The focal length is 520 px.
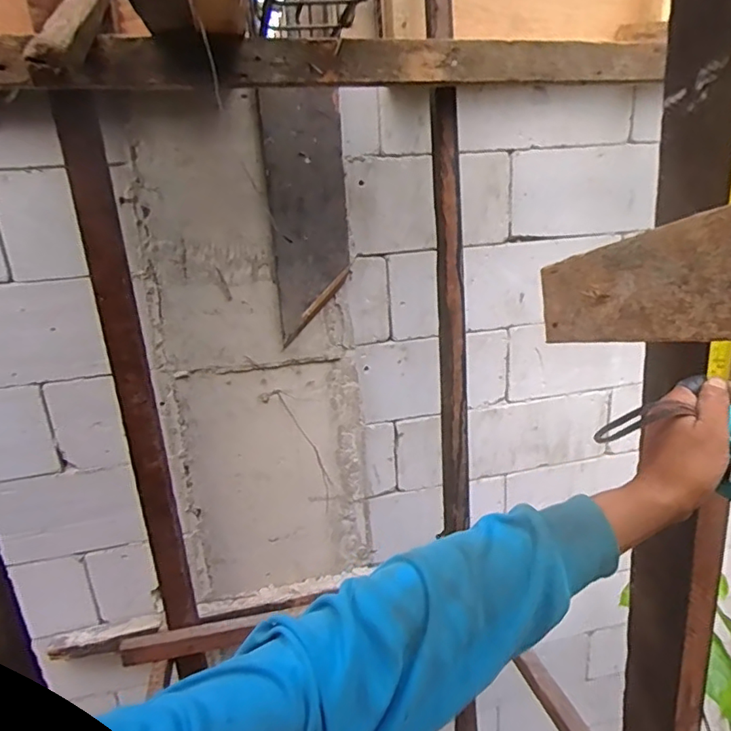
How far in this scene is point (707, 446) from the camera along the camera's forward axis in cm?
39.7

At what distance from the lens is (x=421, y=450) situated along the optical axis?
1.28m

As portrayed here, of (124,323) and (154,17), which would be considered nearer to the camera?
(154,17)

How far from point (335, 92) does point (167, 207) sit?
38.8cm

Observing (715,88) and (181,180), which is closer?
(715,88)

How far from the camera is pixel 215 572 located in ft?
3.93

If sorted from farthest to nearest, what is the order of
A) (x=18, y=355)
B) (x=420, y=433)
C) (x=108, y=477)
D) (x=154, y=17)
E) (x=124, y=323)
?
(x=420, y=433) > (x=108, y=477) > (x=18, y=355) > (x=124, y=323) > (x=154, y=17)

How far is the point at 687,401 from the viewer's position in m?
0.43

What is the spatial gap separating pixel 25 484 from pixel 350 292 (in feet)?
2.50

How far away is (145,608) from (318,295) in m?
0.80

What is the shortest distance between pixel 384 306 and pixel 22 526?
87.5 cm

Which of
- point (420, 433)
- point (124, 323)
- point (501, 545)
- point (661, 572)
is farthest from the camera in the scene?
point (420, 433)

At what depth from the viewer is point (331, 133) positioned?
1.02 m

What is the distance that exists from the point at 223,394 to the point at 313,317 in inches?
9.96

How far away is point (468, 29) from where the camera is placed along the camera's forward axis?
1062 mm

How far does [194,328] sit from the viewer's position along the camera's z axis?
1063 mm

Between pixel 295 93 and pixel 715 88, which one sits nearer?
pixel 715 88

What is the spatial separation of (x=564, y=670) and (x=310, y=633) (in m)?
1.64

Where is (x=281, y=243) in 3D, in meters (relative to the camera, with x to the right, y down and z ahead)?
(-0.167, -0.243, 1.045)

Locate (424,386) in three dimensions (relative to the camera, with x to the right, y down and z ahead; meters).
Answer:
(0.141, 0.049, 1.245)

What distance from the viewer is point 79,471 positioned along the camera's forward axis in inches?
42.08

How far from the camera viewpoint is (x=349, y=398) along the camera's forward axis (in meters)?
1.21

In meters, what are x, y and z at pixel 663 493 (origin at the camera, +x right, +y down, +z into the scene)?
(0.224, 0.096, 0.393)
